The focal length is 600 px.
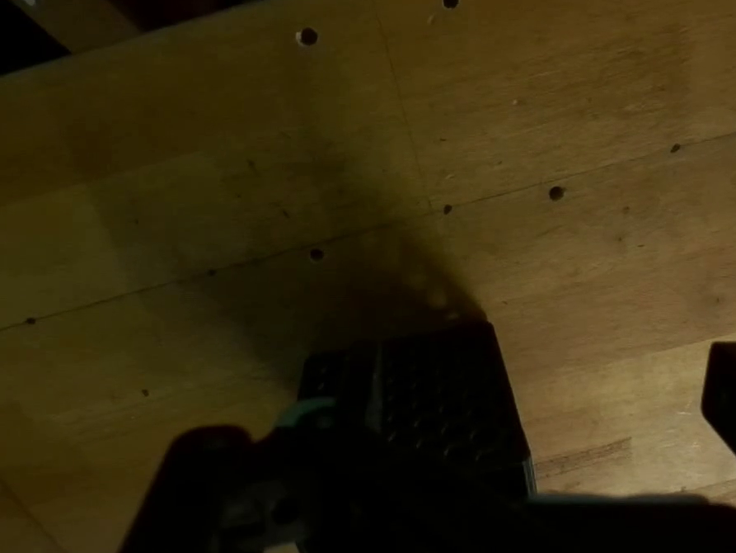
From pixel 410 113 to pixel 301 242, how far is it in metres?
0.109

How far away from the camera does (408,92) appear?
0.352 meters

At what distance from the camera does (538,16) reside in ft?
1.082

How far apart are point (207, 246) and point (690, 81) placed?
31.5 cm

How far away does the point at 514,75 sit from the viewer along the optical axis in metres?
0.345

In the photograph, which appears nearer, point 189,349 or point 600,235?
point 600,235

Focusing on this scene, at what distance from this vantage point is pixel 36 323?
0.434 meters

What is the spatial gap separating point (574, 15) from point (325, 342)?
0.865 ft

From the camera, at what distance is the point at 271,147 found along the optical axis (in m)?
0.371

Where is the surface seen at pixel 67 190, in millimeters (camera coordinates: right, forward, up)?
(-180, 388, 52)

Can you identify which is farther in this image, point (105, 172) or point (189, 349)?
point (189, 349)

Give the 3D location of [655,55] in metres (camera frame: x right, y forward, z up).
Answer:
(0.167, 0.336, 0.128)

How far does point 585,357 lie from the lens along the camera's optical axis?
17.13 inches

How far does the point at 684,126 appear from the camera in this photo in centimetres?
35.4

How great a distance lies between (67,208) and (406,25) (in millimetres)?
234

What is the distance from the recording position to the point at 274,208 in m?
0.388

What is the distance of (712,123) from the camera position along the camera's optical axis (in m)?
0.352

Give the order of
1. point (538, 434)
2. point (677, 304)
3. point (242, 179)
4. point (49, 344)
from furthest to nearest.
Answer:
1. point (538, 434)
2. point (49, 344)
3. point (677, 304)
4. point (242, 179)

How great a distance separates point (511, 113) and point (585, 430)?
26.3cm

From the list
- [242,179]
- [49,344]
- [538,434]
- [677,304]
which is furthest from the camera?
[538,434]

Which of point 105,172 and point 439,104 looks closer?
point 439,104

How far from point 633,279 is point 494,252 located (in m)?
0.101

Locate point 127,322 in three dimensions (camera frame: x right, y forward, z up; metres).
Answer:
(-0.162, 0.431, -0.031)
